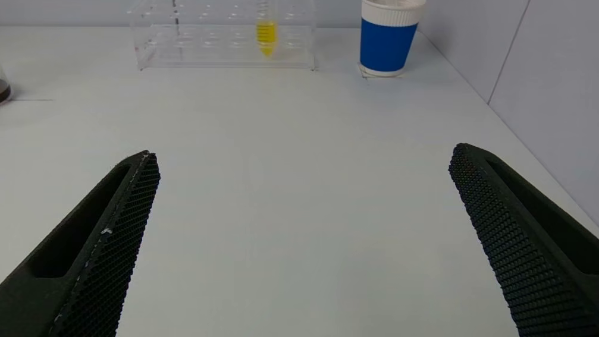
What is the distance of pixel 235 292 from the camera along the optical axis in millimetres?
244

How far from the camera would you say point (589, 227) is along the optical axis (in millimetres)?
311

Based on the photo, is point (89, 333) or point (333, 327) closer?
point (89, 333)

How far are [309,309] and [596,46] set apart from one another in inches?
11.73

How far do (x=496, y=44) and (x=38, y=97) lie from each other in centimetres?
53.0

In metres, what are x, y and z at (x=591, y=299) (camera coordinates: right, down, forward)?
(0.052, 0.024, 0.072)

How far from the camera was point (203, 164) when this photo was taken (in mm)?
349

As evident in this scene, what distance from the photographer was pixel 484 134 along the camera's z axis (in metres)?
0.413

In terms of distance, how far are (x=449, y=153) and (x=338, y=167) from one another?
0.374 ft

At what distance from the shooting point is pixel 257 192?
12.63 inches

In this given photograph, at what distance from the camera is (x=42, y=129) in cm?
38.1

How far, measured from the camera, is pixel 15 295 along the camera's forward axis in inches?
2.69

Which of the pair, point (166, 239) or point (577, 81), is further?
point (577, 81)

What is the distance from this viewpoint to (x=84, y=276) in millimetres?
74

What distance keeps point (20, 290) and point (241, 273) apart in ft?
0.632

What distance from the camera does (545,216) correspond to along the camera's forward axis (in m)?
0.095

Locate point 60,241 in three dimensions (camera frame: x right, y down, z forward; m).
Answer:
(-0.053, 0.016, 0.083)

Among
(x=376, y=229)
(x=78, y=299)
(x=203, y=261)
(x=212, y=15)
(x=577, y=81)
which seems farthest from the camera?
(x=212, y=15)

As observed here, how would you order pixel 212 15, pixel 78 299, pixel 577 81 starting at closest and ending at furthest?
pixel 78 299 → pixel 577 81 → pixel 212 15

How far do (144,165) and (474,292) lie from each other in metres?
0.227

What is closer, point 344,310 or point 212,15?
point 344,310

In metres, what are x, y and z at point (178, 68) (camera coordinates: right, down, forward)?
(-0.162, -0.134, 0.511)

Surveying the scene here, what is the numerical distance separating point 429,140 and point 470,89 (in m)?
0.146
